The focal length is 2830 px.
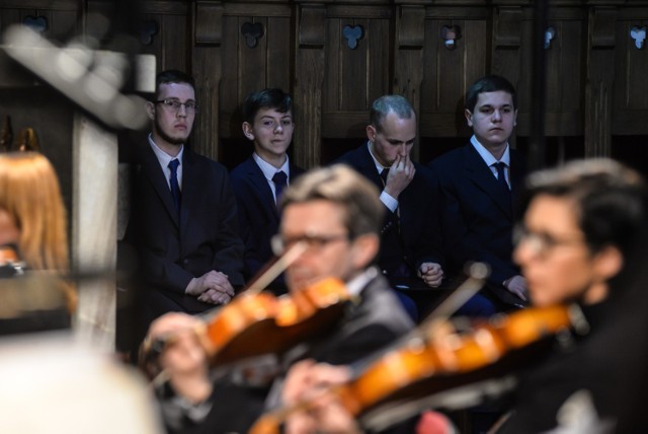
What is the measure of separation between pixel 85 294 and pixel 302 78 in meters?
5.28

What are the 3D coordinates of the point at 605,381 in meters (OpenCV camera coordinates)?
(0.57, 0.33, 5.75)

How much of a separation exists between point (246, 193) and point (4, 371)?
24.7ft

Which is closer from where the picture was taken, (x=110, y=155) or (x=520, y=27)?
(x=110, y=155)

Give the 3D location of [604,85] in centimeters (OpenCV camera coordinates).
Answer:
(133, -62, 1338)

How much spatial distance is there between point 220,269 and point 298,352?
200 inches

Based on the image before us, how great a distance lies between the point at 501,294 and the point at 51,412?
733 cm

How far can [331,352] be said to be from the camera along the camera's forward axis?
22.5 ft

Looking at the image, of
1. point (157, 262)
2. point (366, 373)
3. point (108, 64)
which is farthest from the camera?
point (157, 262)

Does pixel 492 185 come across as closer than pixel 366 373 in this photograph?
No

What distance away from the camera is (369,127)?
1254 cm

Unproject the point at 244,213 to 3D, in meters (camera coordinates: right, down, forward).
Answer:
(-0.35, -0.02, 12.48)

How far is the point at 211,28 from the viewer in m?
12.8

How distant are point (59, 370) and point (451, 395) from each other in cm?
132

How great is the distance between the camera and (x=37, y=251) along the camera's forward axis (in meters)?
7.61

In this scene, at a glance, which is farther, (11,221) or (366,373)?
(11,221)

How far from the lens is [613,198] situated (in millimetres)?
6074

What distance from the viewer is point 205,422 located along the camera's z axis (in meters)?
6.81

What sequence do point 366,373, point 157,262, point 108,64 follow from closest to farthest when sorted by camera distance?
point 366,373
point 108,64
point 157,262

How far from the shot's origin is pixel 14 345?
5.44 m

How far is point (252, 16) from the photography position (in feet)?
43.3

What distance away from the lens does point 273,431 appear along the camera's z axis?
6.17 meters

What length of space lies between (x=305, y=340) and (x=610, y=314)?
1.03 metres
